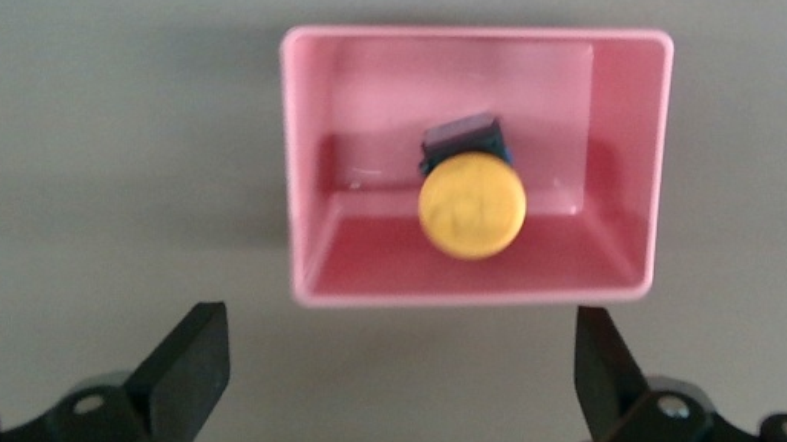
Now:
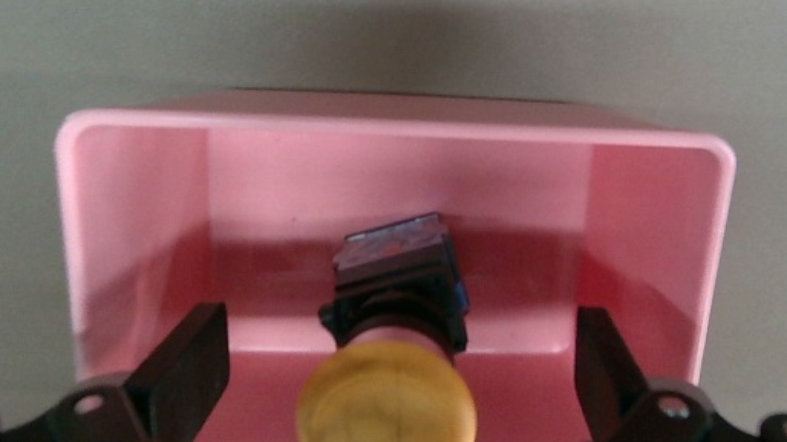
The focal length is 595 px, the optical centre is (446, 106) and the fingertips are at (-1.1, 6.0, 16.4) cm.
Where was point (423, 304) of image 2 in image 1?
[487, 152]
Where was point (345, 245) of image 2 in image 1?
[427, 132]
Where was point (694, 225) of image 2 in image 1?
[649, 98]
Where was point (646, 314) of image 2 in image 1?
[626, 167]
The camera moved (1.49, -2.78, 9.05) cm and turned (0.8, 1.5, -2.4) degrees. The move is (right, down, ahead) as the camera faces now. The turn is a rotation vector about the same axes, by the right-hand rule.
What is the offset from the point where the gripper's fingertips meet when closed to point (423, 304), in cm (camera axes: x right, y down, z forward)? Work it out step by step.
In image 1: (487, 152)
Lens distortion: small
With the camera's turn undone = (487, 152) rotated by (-0.8, -1.5, 2.4) degrees = (469, 162)
Parallax in y = 162 - 304 = -142 px
Pixels from centre = 162 - 106 = 56 px
Depth = (focal length * move down - pixels from centre * move ahead) / parallax = (595 * (-2.78) - 56 * 9.05) / (-142) = (-1654.1 - 506.8) / (-142) = -2160.9 / (-142) = 15.2 cm
Right of the camera = (x - centre x) * depth / focal length = (423 - 446) * 15.2 / 595 = -0.6 cm
Down from the camera = (y - centre y) * depth / focal length = (304 - 106) * 15.2 / 595 = 5.1 cm
From the fingertips = (right, down, depth) - fingertips = (-0.6, 5.1, 15.2) - (-1.1, 6.0, 16.4) = (0.5, -0.9, -1.2) cm
Between the fingers? maybe
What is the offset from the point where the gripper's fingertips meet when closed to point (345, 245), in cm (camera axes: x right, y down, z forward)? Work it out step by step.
In image 1: (427, 132)
Lens distortion: small
With the camera's turn undone = (427, 132) rotated by (-0.8, -1.5, 2.4) degrees = (410, 139)
Parallax in y = 139 - 245 = -106 px
Pixels from centre = 139 - 106 = 33 px
Depth = (focal length * move down - pixels from centre * move ahead) / parallax = (595 * (-2.78) - 33 * 9.05) / (-106) = (-1654.1 - 298.65) / (-106) = -1952.75 / (-106) = 18.4 cm
Right of the camera = (x - centre x) * depth / focal length = (345 - 446) * 18.4 / 595 = -3.1 cm
Down from the camera = (y - centre y) * depth / focal length = (245 - 106) * 18.4 / 595 = 4.3 cm
From the fingertips = (right, down, depth) - fingertips = (-3.1, 4.3, 18.4) - (-1.1, 6.0, 16.4) = (-2.0, -1.7, 2.0) cm
Between the fingers? no
